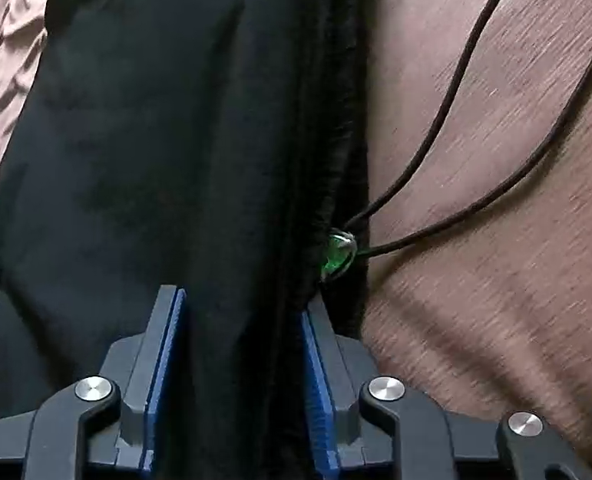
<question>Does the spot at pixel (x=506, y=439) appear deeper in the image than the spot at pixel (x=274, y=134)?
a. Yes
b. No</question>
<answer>b</answer>
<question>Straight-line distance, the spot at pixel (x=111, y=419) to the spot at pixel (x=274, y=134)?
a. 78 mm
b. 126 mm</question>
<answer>a</answer>
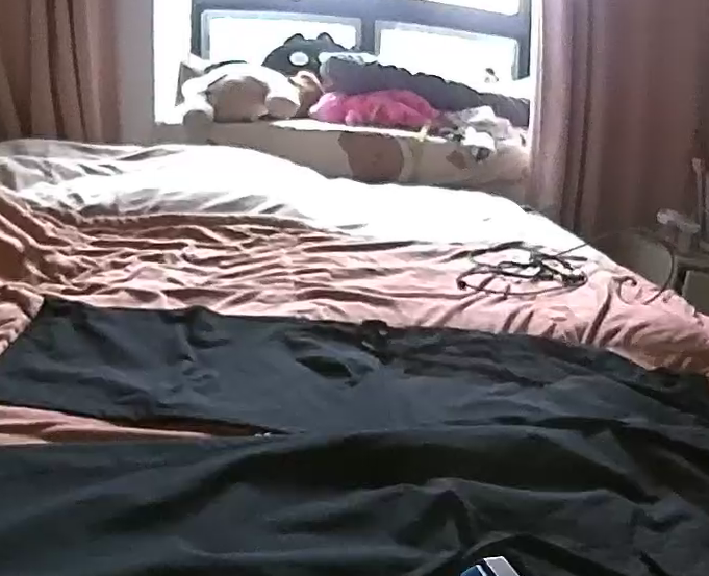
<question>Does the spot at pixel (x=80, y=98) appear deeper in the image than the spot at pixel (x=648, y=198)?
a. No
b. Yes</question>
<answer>a</answer>
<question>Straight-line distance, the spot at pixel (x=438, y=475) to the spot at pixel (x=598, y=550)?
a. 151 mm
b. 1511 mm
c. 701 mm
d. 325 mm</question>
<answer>a</answer>
